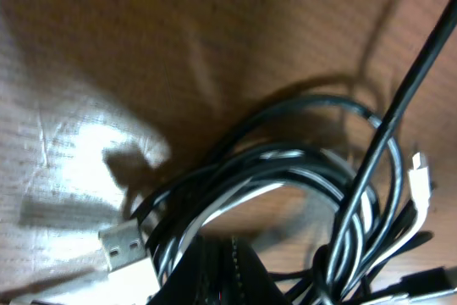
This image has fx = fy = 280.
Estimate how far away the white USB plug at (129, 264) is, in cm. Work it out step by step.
True size ~ 1.3 cm
Opposite edges: (109, 271), (151, 258)
Size in pixels = sqrt((151 - 109)**2 + (271 - 258)**2) = 44 px
Distance = focal length * true size / size in pixels = 280 * 1.3 / 44 = 8.3 cm
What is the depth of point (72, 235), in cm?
10.4
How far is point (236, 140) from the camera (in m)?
0.101
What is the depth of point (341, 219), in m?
0.107
